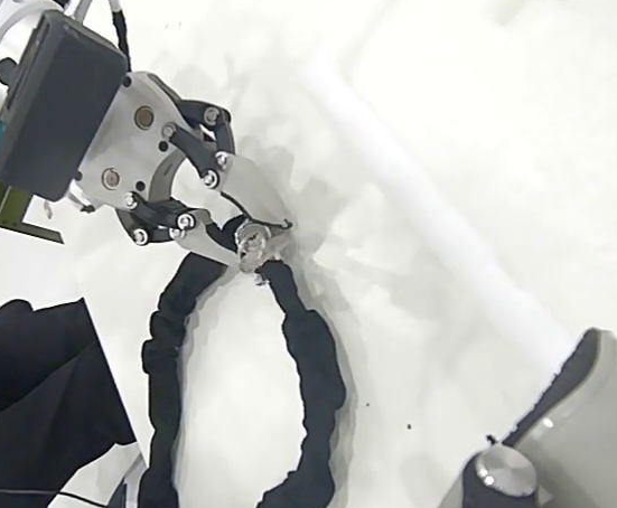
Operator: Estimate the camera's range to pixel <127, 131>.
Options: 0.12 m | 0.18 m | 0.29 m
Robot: 0.29 m
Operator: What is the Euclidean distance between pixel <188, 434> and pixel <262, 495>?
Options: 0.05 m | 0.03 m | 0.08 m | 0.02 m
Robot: 0.08 m
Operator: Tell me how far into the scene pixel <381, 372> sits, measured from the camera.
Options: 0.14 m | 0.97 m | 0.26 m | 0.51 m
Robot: 0.26 m
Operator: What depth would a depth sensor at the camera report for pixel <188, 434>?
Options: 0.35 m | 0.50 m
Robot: 0.35 m
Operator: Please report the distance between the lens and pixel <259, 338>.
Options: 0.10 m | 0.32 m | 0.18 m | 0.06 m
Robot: 0.32 m
